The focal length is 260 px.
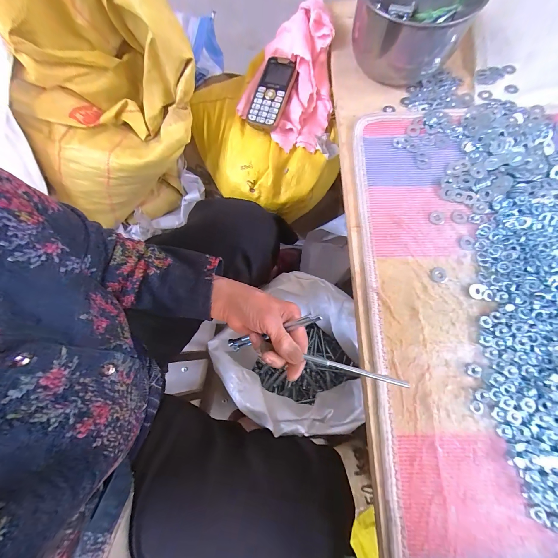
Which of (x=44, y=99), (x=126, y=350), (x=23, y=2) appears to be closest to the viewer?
(x=126, y=350)

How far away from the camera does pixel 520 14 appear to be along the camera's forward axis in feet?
1.483

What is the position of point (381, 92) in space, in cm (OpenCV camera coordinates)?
(15.9, -29.0, 39.9)

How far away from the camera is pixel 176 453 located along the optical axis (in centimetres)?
36.2

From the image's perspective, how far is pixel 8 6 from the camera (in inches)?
12.14

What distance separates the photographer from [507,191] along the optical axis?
0.335 meters

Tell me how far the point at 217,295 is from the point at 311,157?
0.304 metres

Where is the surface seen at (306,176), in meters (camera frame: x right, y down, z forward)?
(0.048, -0.182, 0.456)

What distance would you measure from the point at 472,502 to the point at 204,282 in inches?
14.60

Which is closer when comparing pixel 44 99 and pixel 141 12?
pixel 141 12

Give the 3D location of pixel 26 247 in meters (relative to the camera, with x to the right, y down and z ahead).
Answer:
(-0.202, -0.025, 0.206)

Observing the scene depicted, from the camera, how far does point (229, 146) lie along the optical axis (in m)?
0.464

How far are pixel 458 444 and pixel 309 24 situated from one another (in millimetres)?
604

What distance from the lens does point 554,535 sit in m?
0.247

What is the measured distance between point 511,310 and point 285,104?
44.6 centimetres

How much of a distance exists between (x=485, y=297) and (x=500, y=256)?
5.6 cm

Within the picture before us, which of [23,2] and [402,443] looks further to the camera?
[23,2]

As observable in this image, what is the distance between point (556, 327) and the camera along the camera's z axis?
28.1 centimetres

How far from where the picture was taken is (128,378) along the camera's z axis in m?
0.275

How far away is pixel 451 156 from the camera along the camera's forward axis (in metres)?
0.366

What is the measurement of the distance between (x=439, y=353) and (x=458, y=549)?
18.2cm

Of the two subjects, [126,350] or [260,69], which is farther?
[260,69]

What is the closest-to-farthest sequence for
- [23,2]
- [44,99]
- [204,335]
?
1. [23,2]
2. [44,99]
3. [204,335]
